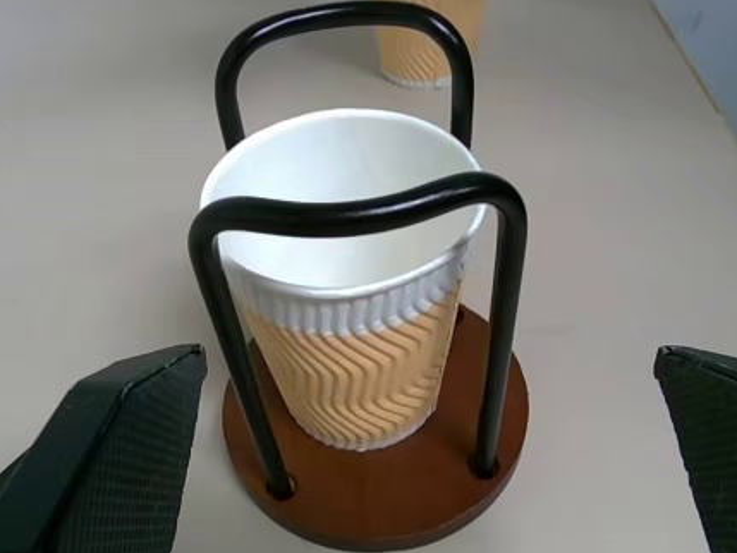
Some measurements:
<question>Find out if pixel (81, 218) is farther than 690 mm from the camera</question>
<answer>No</answer>
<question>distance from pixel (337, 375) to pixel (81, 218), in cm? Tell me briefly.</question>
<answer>The estimated distance from pixel (81, 218) to pixel (337, 375) is 19.7 cm.</answer>
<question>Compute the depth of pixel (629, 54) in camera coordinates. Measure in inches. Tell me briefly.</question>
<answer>The range from the camera to pixel (629, 54) is 15.2 in.</answer>
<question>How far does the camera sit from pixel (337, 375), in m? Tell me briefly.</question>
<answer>In this image, the depth of pixel (337, 375) is roughly 0.173 m.</answer>
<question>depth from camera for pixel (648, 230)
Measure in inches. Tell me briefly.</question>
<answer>In camera coordinates, pixel (648, 230) has a depth of 11.4 in.</answer>
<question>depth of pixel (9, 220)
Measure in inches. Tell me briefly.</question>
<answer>Pixel (9, 220) appears at a camera distance of 12.5 in.</answer>
